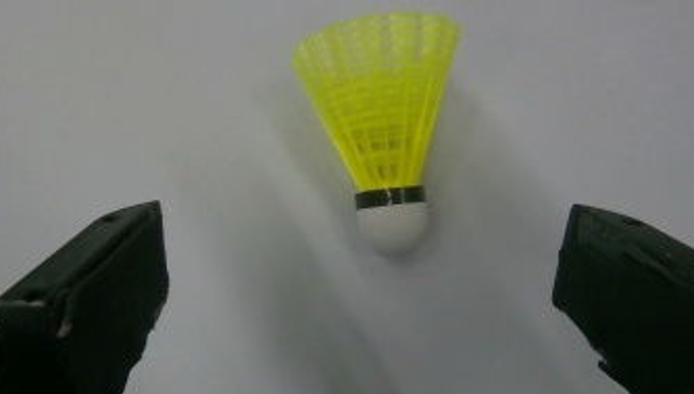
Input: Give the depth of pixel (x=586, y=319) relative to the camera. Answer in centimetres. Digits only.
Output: 8.6
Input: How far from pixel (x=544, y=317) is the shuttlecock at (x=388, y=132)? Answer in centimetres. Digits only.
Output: 9.5
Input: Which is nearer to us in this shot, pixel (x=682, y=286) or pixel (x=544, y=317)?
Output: pixel (x=682, y=286)
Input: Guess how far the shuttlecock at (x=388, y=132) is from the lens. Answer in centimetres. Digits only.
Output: 16.1
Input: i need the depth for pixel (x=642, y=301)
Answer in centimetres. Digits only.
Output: 7.4
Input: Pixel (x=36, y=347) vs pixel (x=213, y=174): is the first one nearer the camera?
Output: yes
